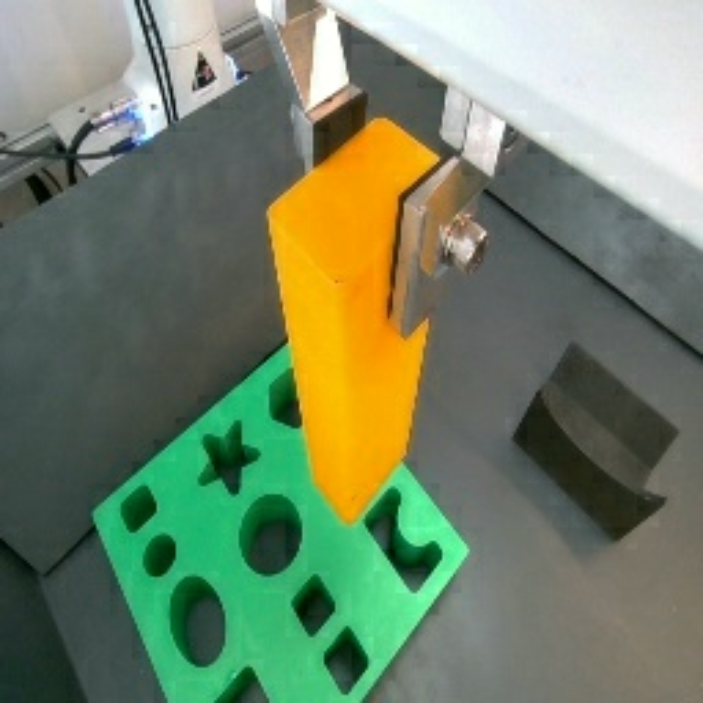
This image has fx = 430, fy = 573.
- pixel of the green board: (193, 564)
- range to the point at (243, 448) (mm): 403
